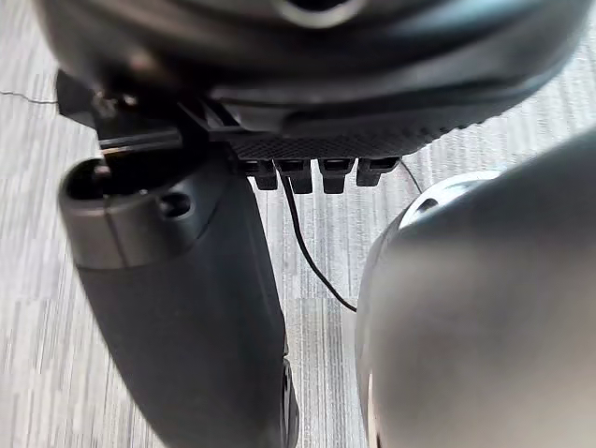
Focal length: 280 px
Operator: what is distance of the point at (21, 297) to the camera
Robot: Somewhere near 94.8cm.
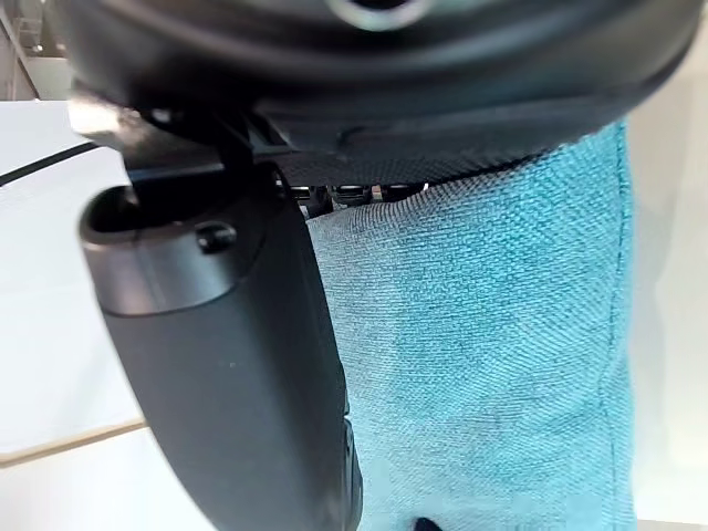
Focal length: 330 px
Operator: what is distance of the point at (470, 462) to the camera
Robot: Somewhere near 13.9cm.
